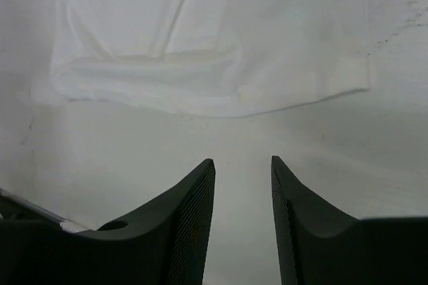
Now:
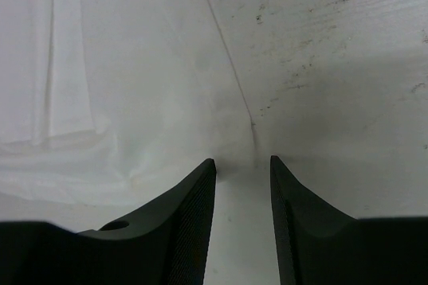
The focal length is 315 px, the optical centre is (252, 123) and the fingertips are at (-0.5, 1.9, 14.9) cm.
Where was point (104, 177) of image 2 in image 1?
[213, 91]
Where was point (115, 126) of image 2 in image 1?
[241, 45]
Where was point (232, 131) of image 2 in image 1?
[348, 58]
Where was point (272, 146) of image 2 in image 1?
[381, 74]
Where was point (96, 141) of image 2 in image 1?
[215, 58]
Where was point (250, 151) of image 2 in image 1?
[362, 77]
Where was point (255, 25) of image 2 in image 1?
out of view
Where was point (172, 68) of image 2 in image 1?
out of view
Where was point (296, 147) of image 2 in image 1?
[402, 77]
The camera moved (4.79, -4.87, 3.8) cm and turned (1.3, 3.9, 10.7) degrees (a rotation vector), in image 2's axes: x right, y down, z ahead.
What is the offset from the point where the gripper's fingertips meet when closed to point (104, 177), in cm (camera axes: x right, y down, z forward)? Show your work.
In image 1: (213, 91)
Lens distortion: small
With the camera's turn undone = (213, 91) rotated by (-1.3, -3.9, -10.7) degrees = (187, 108)
Parallax in x = 187 - 104 = 83 px
Pixels from centre = 187 - 252 = -65 px
Depth = (focal length * move right - pixels from centre * move ahead) / parallax = (315 * 4.79 - (-65) * 3.8) / 83 = (1508.85 - (-247)) / 83 = 1755.85 / 83 = 21.2 cm
Right of the camera = (x - centre x) * depth / focal length = (104 - 252) * 21.2 / 315 = -10.0 cm
Down from the camera = (y - centre y) * depth / focal length = (177 - 123) * 21.2 / 315 = 3.6 cm
Offset = (right, down, depth) - fingertips = (-10.0, 3.6, 21.2) - (-0.5, 1.9, 14.9) = (-9.5, 1.7, 6.3) cm
Between the fingers? no
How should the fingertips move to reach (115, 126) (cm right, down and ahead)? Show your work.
In image 1: (241, 45)
Lens distortion: small
With the camera's turn undone = (241, 45) rotated by (-1.3, -3.9, -10.7) degrees = (206, 57)
Parallax in x = 206 - 115 = 91 px
Pixels from centre = 206 - 252 = -46 px
Depth = (focal length * move right - pixels from centre * move ahead) / parallax = (315 * 4.79 - (-46) * 3.8) / 91 = (1508.85 - (-174.8)) / 91 = 1683.65 / 91 = 18.5 cm
Right of the camera = (x - centre x) * depth / focal length = (115 - 252) * 18.5 / 315 = -8.0 cm
Down from the camera = (y - centre y) * depth / focal length = (126 - 123) * 18.5 / 315 = 0.2 cm
Offset = (right, down, depth) - fingertips = (-8.0, 0.2, 18.5) - (-0.5, 1.9, 14.9) = (-7.5, -1.7, 3.6) cm
Between the fingers? no
